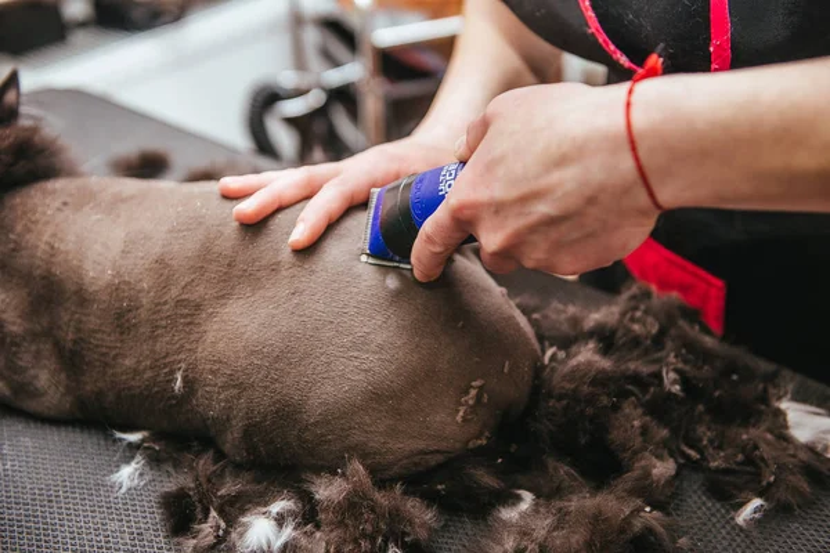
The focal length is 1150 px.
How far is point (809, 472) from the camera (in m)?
0.515
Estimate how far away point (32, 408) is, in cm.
55.7
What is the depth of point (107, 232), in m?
0.538
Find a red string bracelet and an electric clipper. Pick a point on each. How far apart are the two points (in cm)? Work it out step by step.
Red string bracelet: pixel (638, 76), depth ≈ 43.8 cm
Electric clipper: pixel (404, 214), depth ≈ 49.4 cm
Gap in the image plane ≈ 10.2 cm
Depth gap = 49.4 - 43.8 = 5.6 cm
Total distance = sqrt(gap in the image plane^2 + depth gap^2) = sqrt(10.2^2 + 5.6^2) = 11.6 cm
